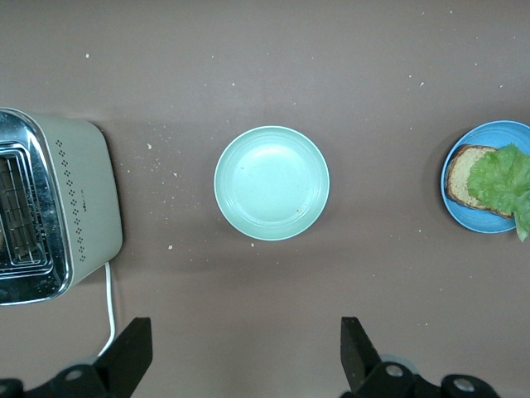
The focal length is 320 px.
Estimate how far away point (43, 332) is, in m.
0.61
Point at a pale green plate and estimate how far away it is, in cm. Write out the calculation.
Pixel: (272, 183)
Edges: (214, 183), (330, 183)
Apparent size = 330 - 214 = 116 px
Physical size ~ 19.9 cm
Distance from the camera = focal length * physical size / apparent size = 320 * 19.9 / 116 = 54.9 cm
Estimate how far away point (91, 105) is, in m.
0.55
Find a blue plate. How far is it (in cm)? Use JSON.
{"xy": [464, 217], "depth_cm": 57.2}
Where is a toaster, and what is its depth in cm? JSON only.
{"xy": [84, 200], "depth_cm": 45.0}
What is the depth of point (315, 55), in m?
0.54
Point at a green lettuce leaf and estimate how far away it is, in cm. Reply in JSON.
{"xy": [501, 177], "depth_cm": 53.3}
